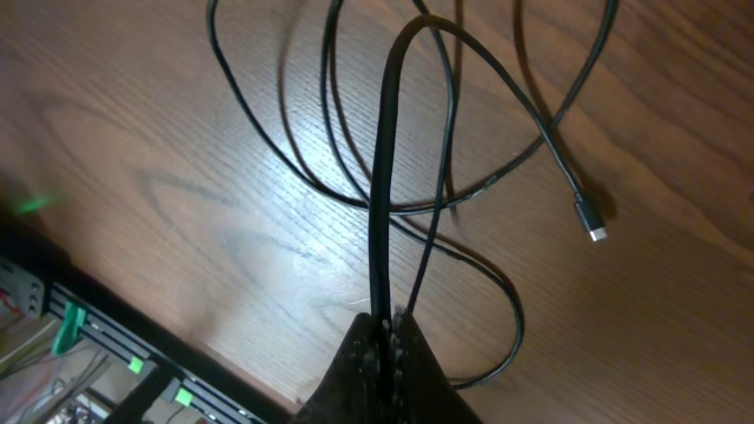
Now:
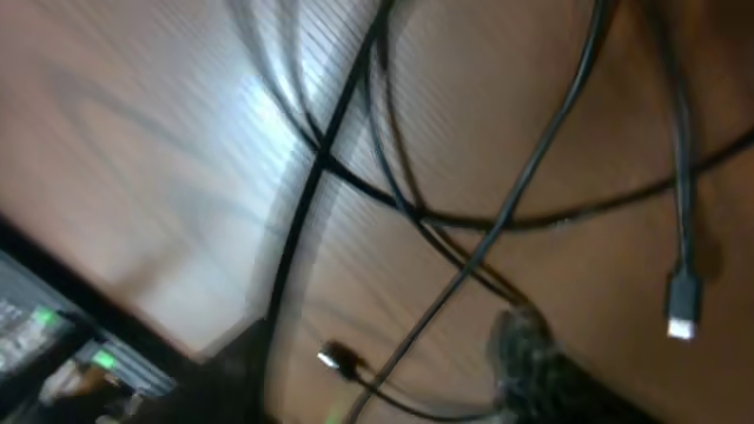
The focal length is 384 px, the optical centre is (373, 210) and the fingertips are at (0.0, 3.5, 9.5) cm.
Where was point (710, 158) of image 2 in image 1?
[556, 116]
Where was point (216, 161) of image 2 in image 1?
[247, 207]
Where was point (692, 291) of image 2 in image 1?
[589, 211]
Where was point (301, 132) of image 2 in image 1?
[297, 172]
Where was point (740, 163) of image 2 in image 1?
[574, 111]
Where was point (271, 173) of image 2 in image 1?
[285, 206]
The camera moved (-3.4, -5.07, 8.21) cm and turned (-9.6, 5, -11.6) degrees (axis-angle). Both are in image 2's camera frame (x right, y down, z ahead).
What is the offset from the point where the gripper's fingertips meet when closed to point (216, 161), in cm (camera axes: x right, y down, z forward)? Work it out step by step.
Same point in image 1: (247, 207)
Lens distortion: small
Without the rotation = (247, 207) rotated by (9.6, -5, 11.6) degrees = (216, 111)
Disparity in y = 111 - 161 = -50 px
Pixels from centre = 111 - 210 = -99 px
Depth = (focal length × move down - pixels from centre × move ahead) / disparity = (384 × (-5.07) - (-99) × 8.21) / (-50) = (-1946.88 - (-812.79)) / (-50) = -1134.09 / (-50) = 22.7 cm
Right of the camera = (x - centre x) × depth / focal length = (216 - 373) × 22.7 / 384 = -9.3 cm
Down from the camera = (y - centre y) × depth / focal length = (161 - 210) × 22.7 / 384 = -2.9 cm
From the fingertips = (right, down, depth) - fingertips = (-9.3, -2.9, 22.7) - (0.0, 3.5, 9.5) = (-9.3, -6.4, 13.2) cm
Would the fingertips close on that exact spot? no
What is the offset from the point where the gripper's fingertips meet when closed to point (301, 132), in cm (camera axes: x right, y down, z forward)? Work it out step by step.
Same point in image 1: (297, 172)
Lens distortion: small
Without the rotation = (297, 172) rotated by (9.6, -5, 11.6) degrees = (275, 85)
Disparity in y = 85 - 132 = -47 px
Pixels from centre = 85 - 210 = -125 px
Depth = (focal length × move down - pixels from centre × move ahead) / disparity = (384 × (-5.07) - (-125) × 8.21) / (-47) = (-1946.88 - (-1026.25)) / (-47) = -920.63 / (-47) = 19.6 cm
Right of the camera = (x - centre x) × depth / focal length = (301 - 373) × 19.6 / 384 = -3.7 cm
Down from the camera = (y - centre y) × depth / focal length = (132 - 210) × 19.6 / 384 = -4.0 cm
From the fingertips = (right, down, depth) - fingertips = (-3.7, -4.0, 19.6) - (0.0, 3.5, 9.5) = (-3.7, -7.5, 10.1) cm
Would the fingertips close on that exact spot? no
